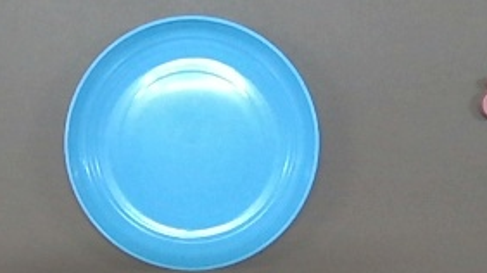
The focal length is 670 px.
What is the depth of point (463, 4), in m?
0.532
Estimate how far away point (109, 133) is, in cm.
53.5
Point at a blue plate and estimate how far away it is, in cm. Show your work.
Location: (194, 125)
Edge pixels: (66, 142), (318, 142)
Apparent span = 318 - 66 = 252 px
Real span ≈ 19.6 cm
Depth = focal length · real span / apparent span = 670 · 19.6 / 252 = 52.1 cm
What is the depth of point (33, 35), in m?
0.535
